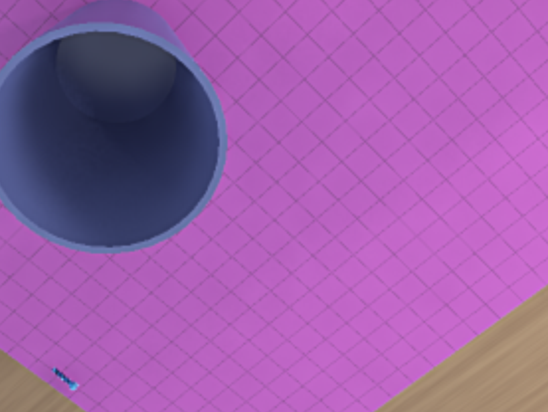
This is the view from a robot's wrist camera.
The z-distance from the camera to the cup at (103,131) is 15 inches.
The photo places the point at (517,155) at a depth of 17 inches.
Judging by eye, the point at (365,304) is 18 inches from the camera.
